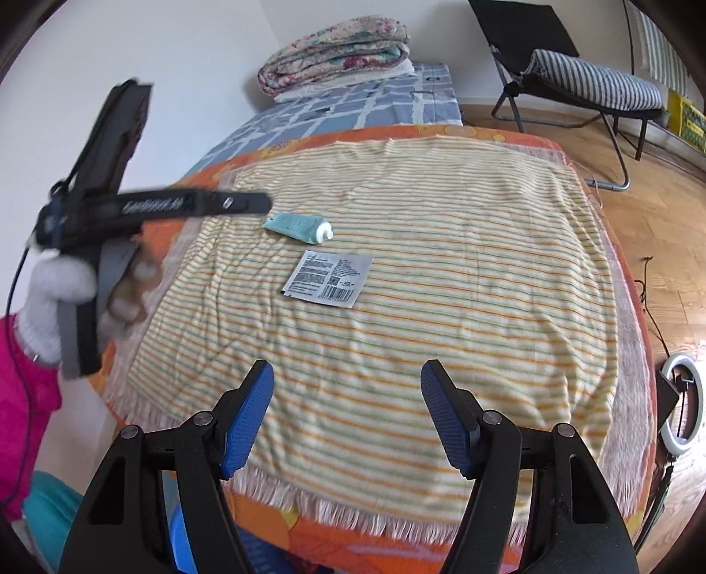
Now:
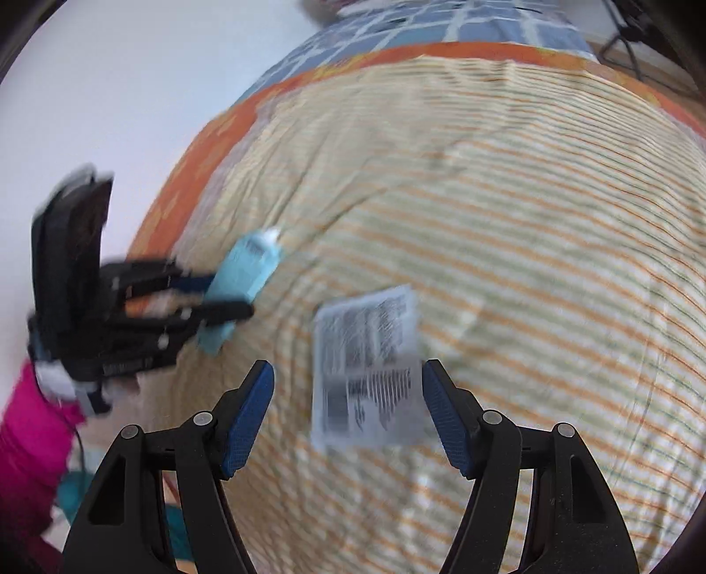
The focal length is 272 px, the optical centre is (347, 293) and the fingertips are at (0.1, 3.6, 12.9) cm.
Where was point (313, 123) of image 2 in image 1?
[269, 184]
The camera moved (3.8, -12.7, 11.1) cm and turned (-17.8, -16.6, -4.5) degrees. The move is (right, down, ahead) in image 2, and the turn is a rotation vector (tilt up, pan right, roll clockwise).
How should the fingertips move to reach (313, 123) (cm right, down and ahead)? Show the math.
Same point in image 1: (269, 184)
Lens distortion: too large to triangulate
Depth by eye ≈ 23.9 cm
Right of the camera ≈ -3.5 cm
Down from the camera ≈ -17.4 cm
Offset = (right, down, depth) − fingertips = (-3.5, -17.4, 23.9) − (0.1, 3.6, 12.9) = (-3.6, -21.0, 11.0) cm
Is that point where the fingertips would close? no
